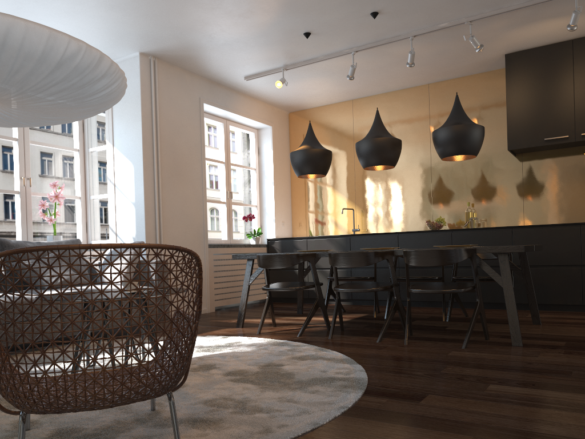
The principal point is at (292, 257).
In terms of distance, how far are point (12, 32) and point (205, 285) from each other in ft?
13.6

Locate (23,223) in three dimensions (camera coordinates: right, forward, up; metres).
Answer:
(-2.71, 5.10, 0.35)

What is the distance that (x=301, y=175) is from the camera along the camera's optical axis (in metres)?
5.02

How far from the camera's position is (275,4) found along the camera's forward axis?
14.1 feet

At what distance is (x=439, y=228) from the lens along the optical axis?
5951 mm

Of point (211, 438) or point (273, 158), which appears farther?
point (273, 158)

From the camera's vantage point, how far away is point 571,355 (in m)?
3.06

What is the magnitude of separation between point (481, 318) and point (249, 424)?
7.37 feet

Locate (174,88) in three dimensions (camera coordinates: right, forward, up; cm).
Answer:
(-131, 561, 188)

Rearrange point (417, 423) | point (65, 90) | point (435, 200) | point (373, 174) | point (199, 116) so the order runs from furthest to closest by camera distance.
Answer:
point (373, 174), point (435, 200), point (199, 116), point (65, 90), point (417, 423)

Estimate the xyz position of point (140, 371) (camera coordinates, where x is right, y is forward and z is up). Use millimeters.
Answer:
(-482, 1600, -362)

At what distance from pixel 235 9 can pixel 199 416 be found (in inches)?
142

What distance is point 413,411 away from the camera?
82.4 inches

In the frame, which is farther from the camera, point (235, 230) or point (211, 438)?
point (235, 230)

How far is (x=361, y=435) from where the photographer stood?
185 centimetres

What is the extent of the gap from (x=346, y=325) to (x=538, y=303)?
213 centimetres

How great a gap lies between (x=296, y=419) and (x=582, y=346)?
90.3 inches

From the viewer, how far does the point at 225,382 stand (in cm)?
265

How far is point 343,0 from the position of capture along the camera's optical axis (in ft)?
14.0

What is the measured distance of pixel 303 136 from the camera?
7.48 metres

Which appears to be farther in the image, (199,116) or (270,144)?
(270,144)

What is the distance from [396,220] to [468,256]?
333cm

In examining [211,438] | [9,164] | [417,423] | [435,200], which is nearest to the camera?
[211,438]
